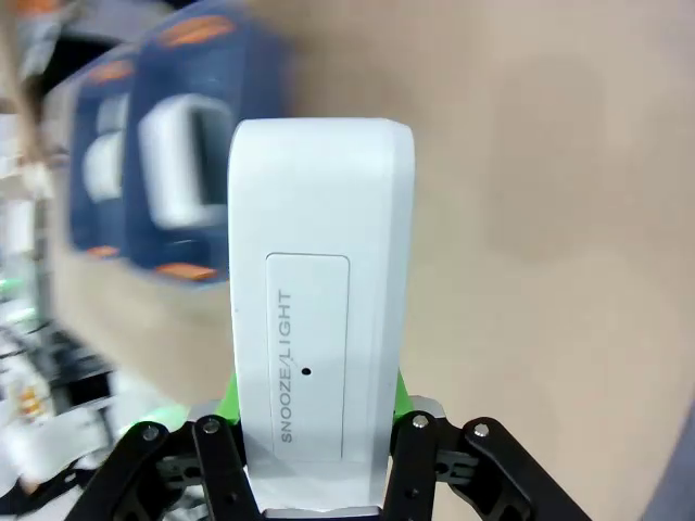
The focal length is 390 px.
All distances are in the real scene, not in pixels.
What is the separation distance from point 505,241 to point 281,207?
0.794 feet

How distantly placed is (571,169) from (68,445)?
1.02m

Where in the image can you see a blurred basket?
(162, 234)

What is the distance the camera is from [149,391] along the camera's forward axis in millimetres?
580

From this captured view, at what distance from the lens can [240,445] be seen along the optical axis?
11.3 cm

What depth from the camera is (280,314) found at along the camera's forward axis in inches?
4.07

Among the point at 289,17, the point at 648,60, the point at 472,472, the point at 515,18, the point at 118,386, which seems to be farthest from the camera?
the point at 118,386

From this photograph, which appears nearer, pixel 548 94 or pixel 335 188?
pixel 335 188

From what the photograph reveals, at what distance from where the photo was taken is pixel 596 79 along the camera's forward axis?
0.24 meters

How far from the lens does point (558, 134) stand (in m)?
0.26

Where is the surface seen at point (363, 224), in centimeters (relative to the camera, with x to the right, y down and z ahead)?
(0.4, -1.1, 9.8)

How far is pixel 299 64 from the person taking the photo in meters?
0.36

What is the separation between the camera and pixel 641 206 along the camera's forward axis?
0.24 meters

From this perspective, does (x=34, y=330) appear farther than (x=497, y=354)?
Yes

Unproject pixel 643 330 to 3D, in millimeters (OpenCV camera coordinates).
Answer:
(232, 49, 244)

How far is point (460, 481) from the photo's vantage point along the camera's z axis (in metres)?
0.10

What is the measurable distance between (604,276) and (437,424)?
0.23m

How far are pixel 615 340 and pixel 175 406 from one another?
58.1 centimetres
